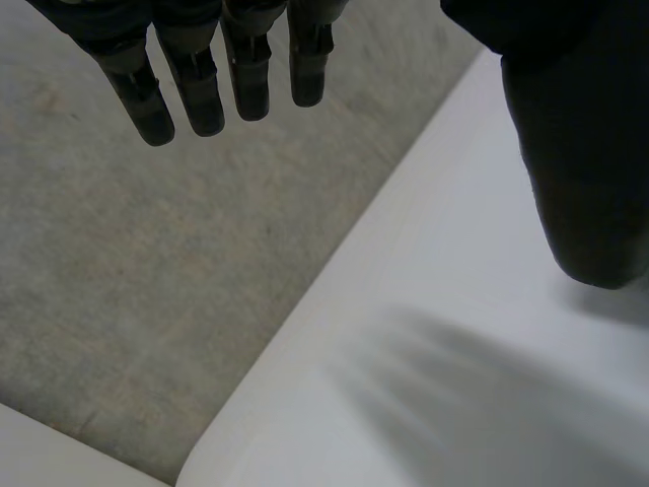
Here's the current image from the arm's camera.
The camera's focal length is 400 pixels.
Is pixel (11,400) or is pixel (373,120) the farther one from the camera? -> Pixel (373,120)
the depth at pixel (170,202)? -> About 52.7 centimetres
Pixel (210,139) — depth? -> About 53.9 centimetres
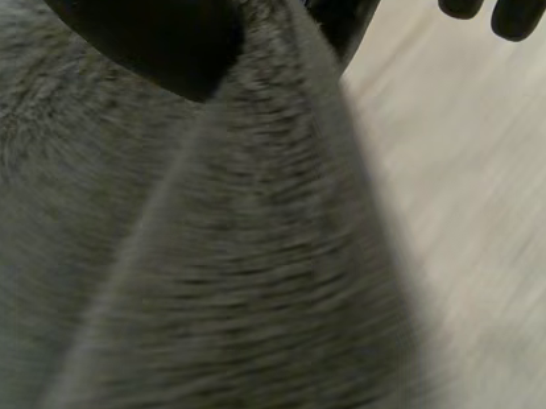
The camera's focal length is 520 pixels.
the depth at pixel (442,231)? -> About 56.8 centimetres
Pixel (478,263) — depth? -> About 54.8 centimetres
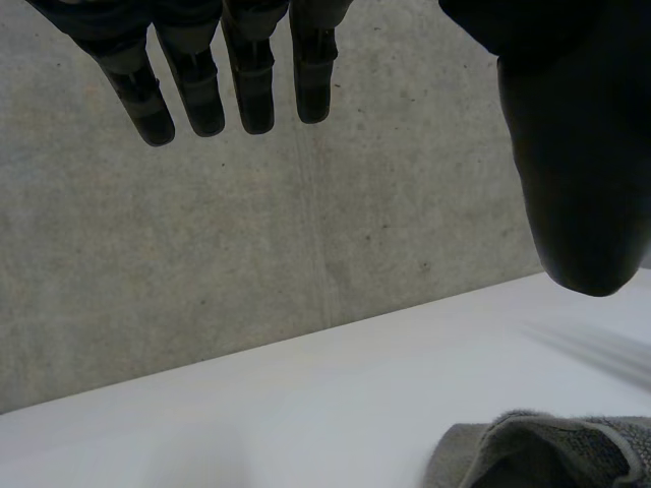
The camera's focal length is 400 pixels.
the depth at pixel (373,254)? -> About 75.6 centimetres
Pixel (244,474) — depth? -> About 38.3 centimetres
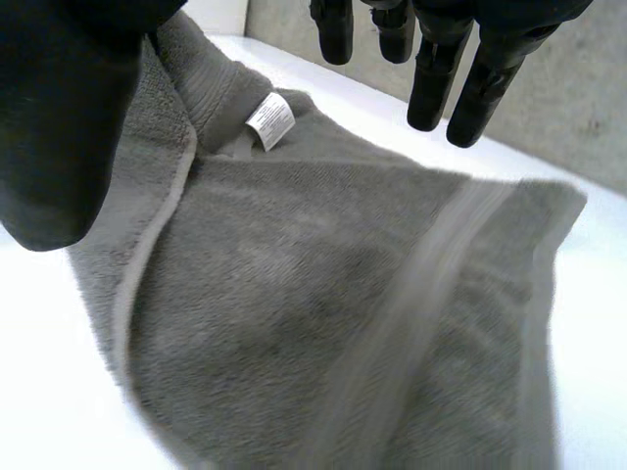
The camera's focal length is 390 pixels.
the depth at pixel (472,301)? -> About 26.6 centimetres
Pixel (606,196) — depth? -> About 55.1 centimetres
